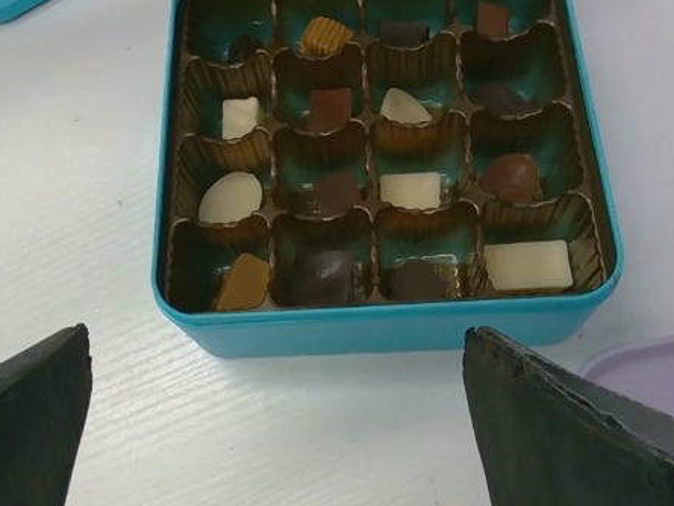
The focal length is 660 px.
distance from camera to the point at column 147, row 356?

The distance between the lens and the point at column 147, row 356 is 308mm.

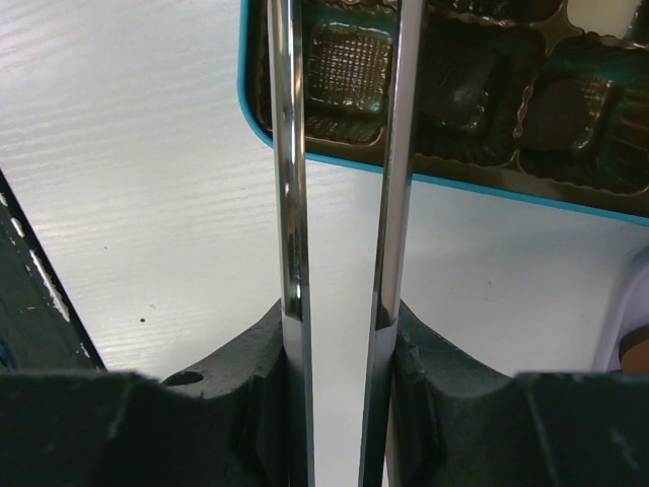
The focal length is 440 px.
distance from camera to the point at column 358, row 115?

The distance between the lens and the point at column 358, row 115 is 180mm.

